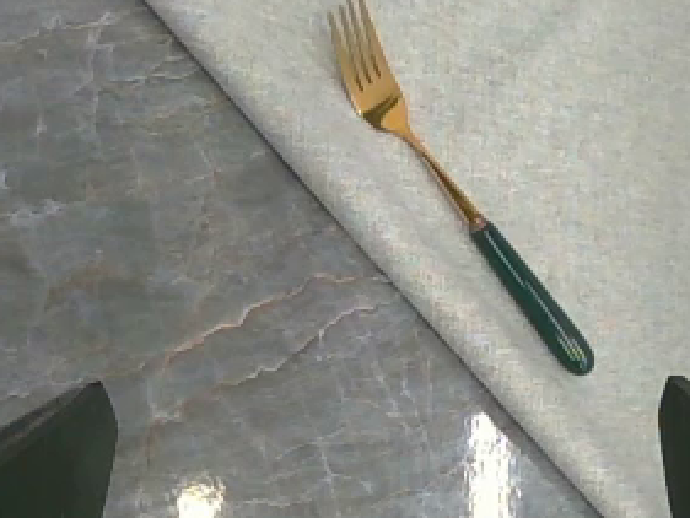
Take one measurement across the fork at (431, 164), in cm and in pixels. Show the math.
Actual size ≈ 17.9 cm
Endpoints: (333, 13), (562, 365)
Size in pixels = √((562 − 333)² + (365 − 13)²) = 420 px
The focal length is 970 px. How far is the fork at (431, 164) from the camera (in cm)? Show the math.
Distance from the camera = focal length × actual size / size in pixels = 970 × 17.9 / 420 = 41.3 cm
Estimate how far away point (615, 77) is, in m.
0.466
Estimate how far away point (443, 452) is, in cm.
39.6
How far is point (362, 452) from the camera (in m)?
0.378
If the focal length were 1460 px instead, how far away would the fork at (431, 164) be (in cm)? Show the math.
Distance from the camera = focal length × actual size / size in pixels = 1460 × 17.9 / 420 = 62.2 cm
